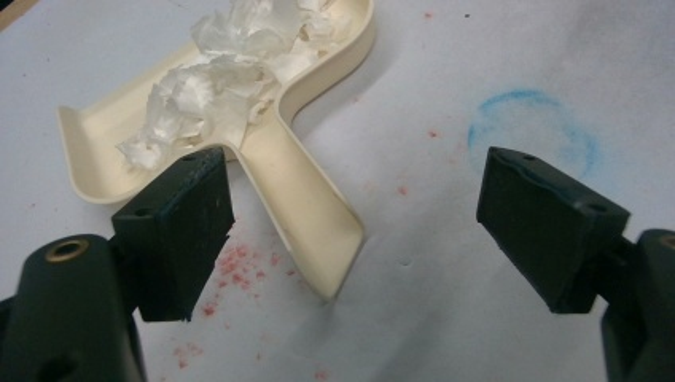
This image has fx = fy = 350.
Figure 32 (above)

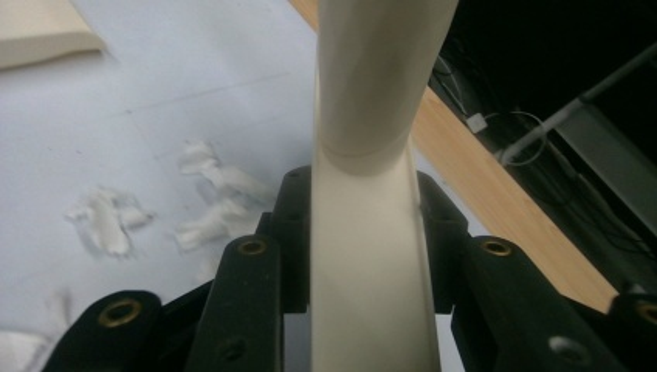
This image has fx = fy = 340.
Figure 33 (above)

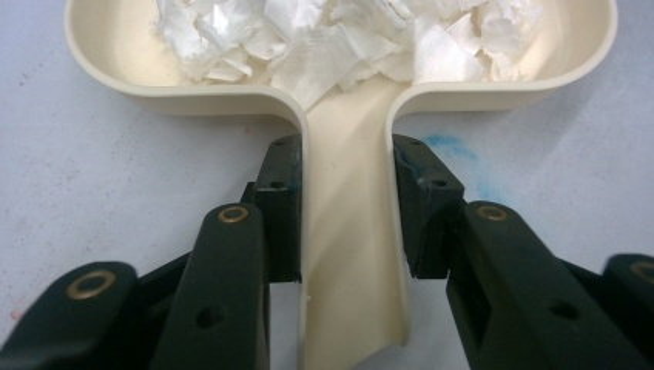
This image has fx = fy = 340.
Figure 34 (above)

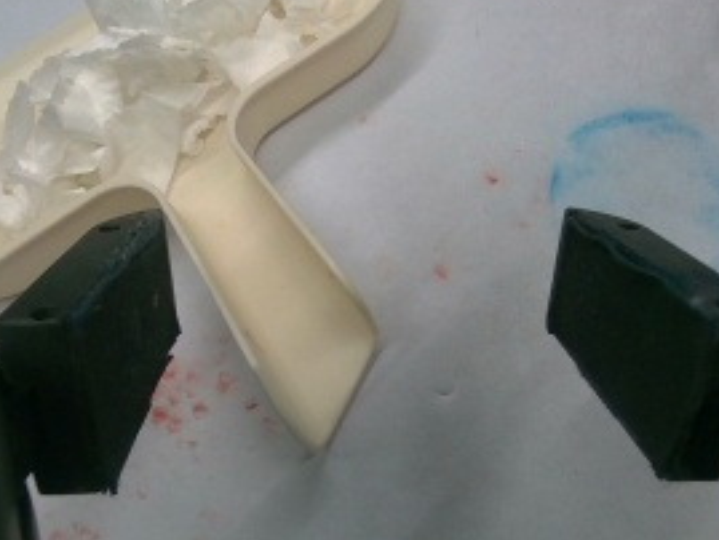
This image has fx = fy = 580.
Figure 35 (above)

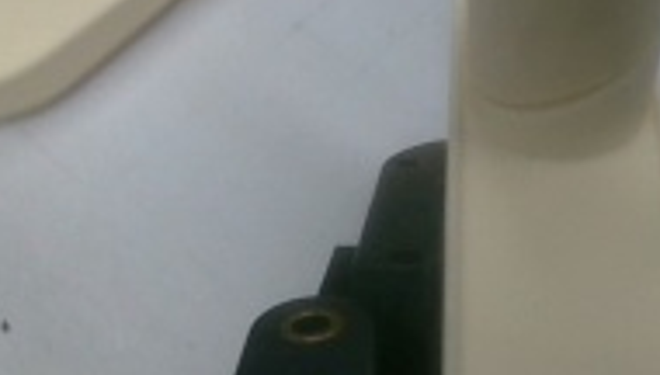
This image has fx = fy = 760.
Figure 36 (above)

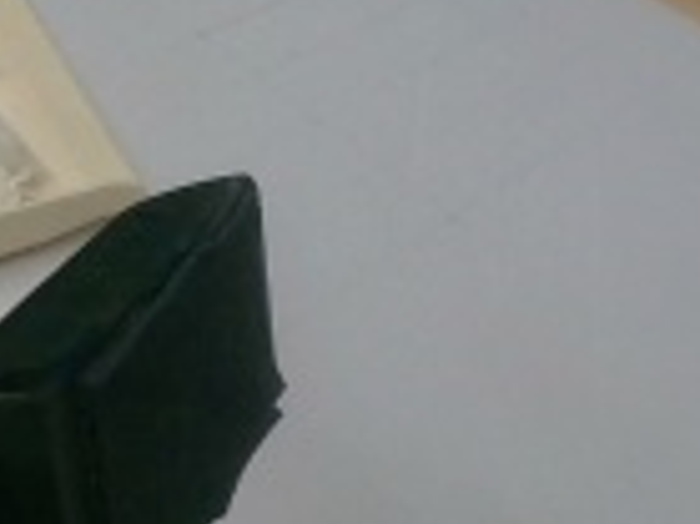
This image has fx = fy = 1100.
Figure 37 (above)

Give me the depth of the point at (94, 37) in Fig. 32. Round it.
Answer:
The distance between the lens and the point at (94, 37) in Fig. 32 is 25 centimetres.
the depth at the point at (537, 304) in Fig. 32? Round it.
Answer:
From the lens, the point at (537, 304) in Fig. 32 is about 11 centimetres away.
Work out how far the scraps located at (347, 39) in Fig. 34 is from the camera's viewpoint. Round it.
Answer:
The scraps located at (347, 39) in Fig. 34 appears at a camera distance of 10 centimetres.
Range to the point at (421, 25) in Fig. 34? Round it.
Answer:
The point at (421, 25) in Fig. 34 appears at a camera distance of 10 centimetres.
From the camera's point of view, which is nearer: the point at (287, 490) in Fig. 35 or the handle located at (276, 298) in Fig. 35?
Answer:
Between the point at (287, 490) in Fig. 35 and the handle located at (276, 298) in Fig. 35, the lens is nearest to the point at (287, 490) in Fig. 35.
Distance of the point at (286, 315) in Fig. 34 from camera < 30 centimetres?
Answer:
Yes
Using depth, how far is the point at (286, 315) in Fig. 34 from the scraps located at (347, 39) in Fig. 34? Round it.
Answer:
The direct distance between the point at (286, 315) in Fig. 34 and the scraps located at (347, 39) in Fig. 34 works out to 9 centimetres.
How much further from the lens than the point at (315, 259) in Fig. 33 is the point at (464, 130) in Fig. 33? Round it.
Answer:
Along the optical axis, the point at (464, 130) in Fig. 33 is offset behind the point at (315, 259) in Fig. 33 by 22 centimetres.
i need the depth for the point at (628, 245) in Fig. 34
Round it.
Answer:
The distance from the camera to the point at (628, 245) in Fig. 34 is 12 centimetres.
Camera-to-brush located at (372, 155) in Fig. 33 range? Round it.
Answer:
Measured from the camera, the brush located at (372, 155) in Fig. 33 is 9 centimetres away.
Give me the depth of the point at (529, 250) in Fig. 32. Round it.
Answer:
Relative to the camera, the point at (529, 250) in Fig. 32 sits at a depth of 8 centimetres.
